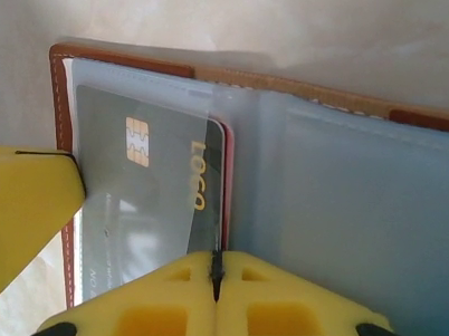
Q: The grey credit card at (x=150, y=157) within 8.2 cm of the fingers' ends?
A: Yes
